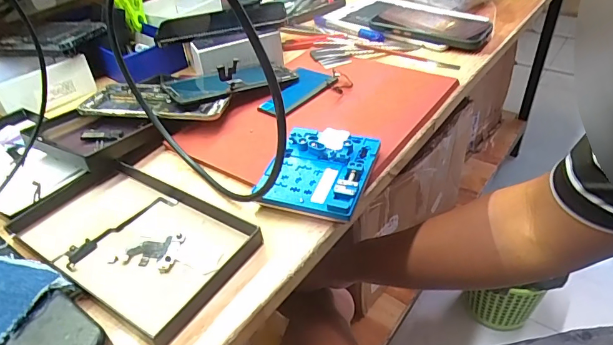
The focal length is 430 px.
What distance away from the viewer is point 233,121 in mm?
420

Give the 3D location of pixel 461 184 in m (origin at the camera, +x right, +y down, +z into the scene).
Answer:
(0.395, 0.031, 1.087)

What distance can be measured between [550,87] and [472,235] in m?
1.141

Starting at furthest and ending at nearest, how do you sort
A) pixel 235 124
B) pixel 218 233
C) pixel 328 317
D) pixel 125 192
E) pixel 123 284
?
pixel 328 317, pixel 235 124, pixel 125 192, pixel 218 233, pixel 123 284

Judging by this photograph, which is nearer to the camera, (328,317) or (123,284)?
(123,284)

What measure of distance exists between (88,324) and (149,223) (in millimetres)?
98

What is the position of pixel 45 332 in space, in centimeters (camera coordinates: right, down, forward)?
(-14.5, 8.9, 23.7)

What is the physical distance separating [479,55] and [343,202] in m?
0.306

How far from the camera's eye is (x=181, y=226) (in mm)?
324

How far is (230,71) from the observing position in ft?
1.411

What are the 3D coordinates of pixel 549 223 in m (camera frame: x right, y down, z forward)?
(0.205, 0.043, 0.361)

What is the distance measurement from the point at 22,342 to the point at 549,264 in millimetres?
391

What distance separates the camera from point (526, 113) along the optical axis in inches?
51.44

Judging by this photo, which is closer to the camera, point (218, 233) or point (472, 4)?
point (218, 233)

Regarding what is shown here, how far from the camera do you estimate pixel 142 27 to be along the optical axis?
55.8 cm

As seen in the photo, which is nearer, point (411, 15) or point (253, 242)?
point (253, 242)

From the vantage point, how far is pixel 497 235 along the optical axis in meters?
0.396

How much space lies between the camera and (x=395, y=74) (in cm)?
48.2

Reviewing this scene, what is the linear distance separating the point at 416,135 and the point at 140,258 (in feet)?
0.837

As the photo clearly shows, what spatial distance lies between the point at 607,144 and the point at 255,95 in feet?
1.000

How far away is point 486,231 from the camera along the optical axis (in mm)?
405

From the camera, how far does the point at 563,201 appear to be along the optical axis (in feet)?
1.097

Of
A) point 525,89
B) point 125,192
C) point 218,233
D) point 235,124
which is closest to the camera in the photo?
point 218,233
